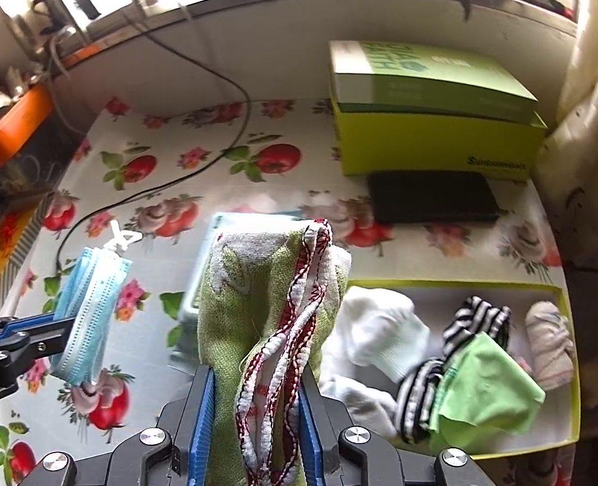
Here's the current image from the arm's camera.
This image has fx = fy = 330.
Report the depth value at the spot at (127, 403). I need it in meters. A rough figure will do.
0.28

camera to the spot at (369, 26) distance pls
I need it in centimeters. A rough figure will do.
39

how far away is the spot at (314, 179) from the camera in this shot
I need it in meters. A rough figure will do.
0.42

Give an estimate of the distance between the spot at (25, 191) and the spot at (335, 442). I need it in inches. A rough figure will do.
31

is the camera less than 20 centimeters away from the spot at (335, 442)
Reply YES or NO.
YES

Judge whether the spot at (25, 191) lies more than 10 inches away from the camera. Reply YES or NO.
YES

